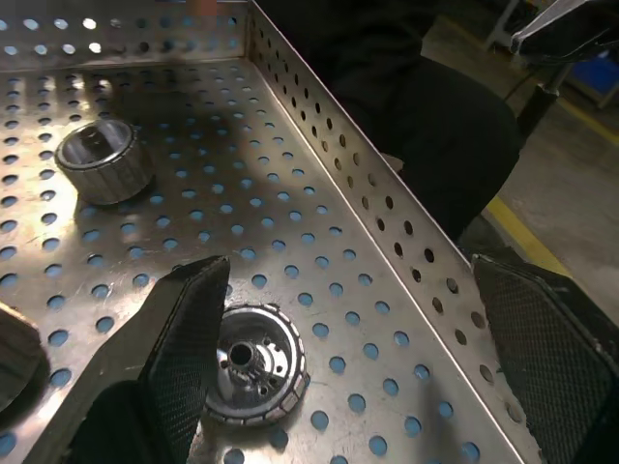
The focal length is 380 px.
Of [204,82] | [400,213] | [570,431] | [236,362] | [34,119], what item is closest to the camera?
[570,431]

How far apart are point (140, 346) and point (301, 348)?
0.091 meters

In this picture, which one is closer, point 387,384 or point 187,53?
point 387,384

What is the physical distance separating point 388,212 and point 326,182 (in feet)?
0.169

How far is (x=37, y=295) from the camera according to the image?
0.150 m

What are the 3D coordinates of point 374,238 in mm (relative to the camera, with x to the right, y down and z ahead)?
(34, 2, 194)

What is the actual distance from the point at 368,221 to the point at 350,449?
0.106 meters

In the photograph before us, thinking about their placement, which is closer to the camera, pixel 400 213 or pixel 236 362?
pixel 236 362

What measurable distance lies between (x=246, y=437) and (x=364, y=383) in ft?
0.156

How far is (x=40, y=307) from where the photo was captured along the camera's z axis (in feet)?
0.483

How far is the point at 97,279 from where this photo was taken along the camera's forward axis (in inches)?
6.26

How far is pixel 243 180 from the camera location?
0.213 m

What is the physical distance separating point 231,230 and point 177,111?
4.24 inches

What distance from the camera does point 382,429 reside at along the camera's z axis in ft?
0.447

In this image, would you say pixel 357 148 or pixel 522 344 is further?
pixel 357 148

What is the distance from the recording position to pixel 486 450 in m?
0.136

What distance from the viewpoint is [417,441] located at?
0.136 metres

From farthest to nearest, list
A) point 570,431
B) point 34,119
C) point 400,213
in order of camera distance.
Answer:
1. point 34,119
2. point 400,213
3. point 570,431

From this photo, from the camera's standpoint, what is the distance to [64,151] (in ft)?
0.585

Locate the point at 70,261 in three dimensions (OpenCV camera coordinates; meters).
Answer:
(-0.103, 0.012, 0.163)

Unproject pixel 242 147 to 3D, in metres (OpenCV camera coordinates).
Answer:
(-0.040, -0.053, 0.231)

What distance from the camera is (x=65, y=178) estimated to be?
0.193 metres

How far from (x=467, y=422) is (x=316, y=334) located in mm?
65
